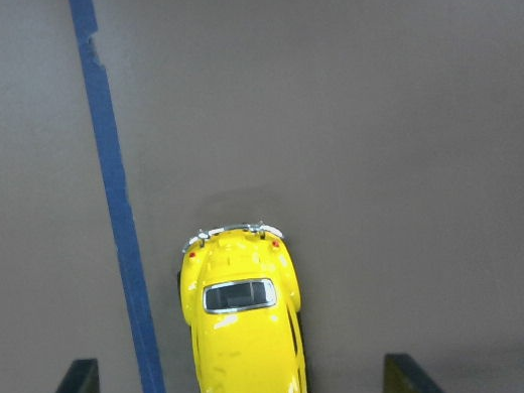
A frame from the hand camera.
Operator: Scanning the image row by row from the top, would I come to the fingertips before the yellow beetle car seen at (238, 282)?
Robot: no
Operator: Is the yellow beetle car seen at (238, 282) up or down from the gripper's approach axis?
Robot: up
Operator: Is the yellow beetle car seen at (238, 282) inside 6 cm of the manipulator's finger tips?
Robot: yes
